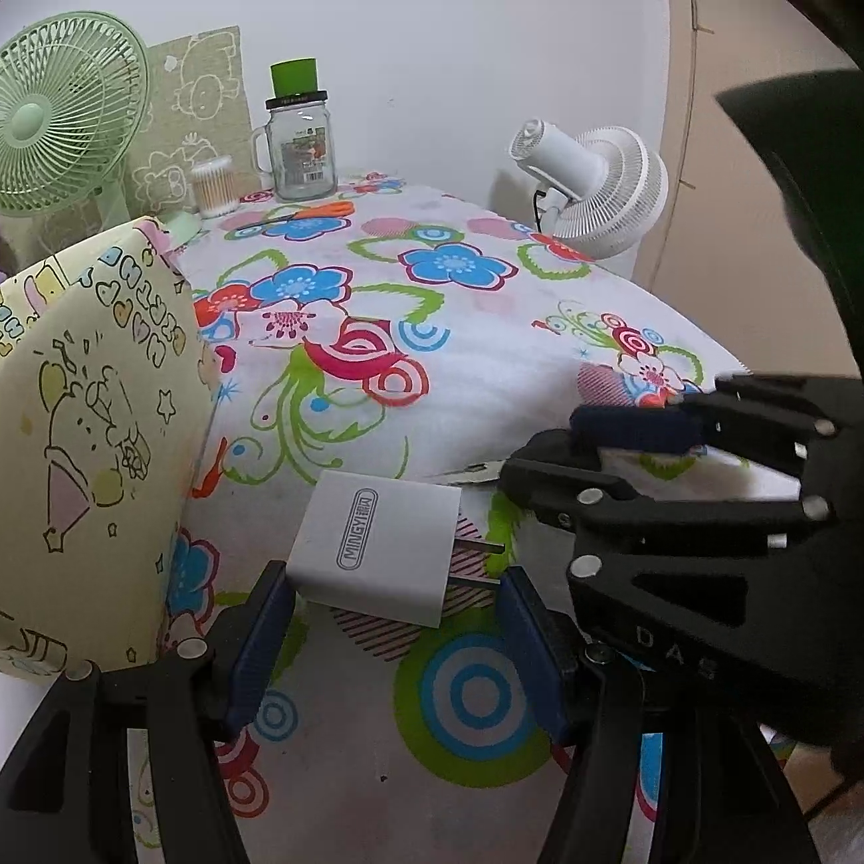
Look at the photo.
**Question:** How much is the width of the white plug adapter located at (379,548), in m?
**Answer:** About 0.044 metres across.

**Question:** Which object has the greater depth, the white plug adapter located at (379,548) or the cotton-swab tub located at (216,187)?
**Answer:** The cotton-swab tub, by depth.

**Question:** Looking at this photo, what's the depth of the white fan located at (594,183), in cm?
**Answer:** 50.7 centimetres from the camera.

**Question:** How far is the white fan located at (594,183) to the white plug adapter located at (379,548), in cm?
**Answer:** The distance is about 72.3 centimetres.

